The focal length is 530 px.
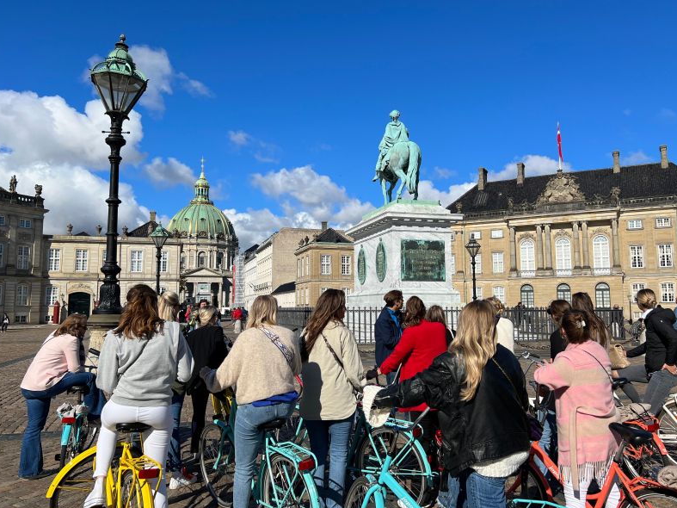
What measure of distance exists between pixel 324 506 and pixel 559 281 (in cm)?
6008

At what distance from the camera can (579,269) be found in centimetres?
5816

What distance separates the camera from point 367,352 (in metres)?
17.0

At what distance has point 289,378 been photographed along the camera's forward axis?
4.32m

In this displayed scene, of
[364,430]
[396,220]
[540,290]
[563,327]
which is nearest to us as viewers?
[563,327]

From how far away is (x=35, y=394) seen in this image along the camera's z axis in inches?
229

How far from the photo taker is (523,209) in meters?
62.0

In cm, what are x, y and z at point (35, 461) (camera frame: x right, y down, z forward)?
(-332, 227, 582)

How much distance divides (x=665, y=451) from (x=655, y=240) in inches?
2361

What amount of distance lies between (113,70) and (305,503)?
713 cm

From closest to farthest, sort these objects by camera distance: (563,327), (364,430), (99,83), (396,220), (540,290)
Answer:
(563,327), (364,430), (99,83), (396,220), (540,290)

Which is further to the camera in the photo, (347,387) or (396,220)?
(396,220)

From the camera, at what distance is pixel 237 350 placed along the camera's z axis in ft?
14.1

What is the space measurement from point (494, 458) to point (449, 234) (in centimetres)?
1246

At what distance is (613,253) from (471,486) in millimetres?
61779

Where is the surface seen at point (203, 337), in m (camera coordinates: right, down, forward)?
(-1.48, 0.91, 5.80)

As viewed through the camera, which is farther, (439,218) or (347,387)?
(439,218)

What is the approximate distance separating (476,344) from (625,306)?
61482mm

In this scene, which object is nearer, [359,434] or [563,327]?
[563,327]

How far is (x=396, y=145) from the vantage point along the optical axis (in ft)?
51.9

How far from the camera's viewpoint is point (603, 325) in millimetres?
4559

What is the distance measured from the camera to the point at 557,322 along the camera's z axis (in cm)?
586

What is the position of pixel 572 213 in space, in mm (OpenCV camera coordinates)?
(26406, -4508, 58942)
